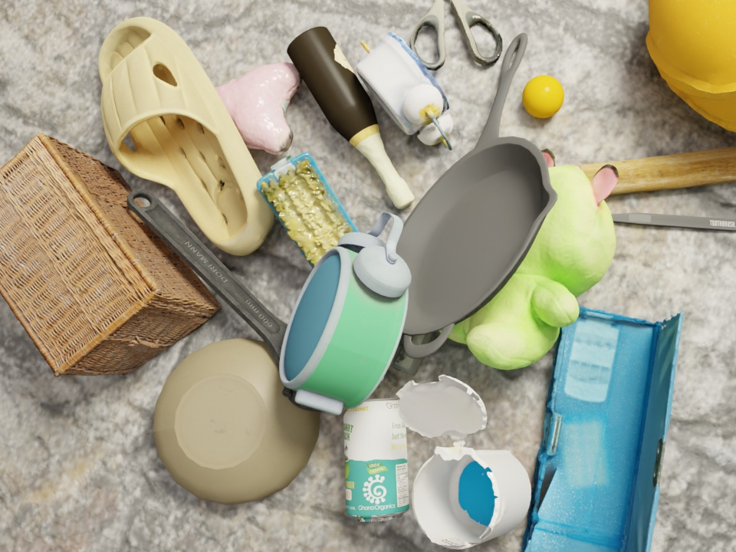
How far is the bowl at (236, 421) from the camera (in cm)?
63.1
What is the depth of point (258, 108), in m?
0.65
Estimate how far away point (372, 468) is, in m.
0.59
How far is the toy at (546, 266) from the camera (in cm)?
61.1
